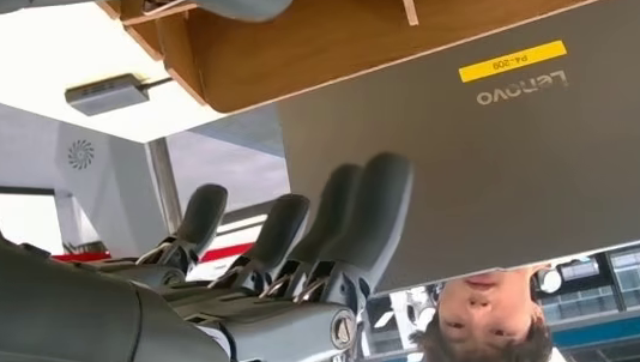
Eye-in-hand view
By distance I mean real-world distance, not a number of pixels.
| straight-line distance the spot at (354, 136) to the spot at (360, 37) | 19 centimetres |
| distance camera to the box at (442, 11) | 22 centimetres |
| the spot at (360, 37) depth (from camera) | 23 centimetres |
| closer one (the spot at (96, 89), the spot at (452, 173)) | the spot at (452, 173) |
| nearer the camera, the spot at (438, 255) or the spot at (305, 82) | the spot at (305, 82) |
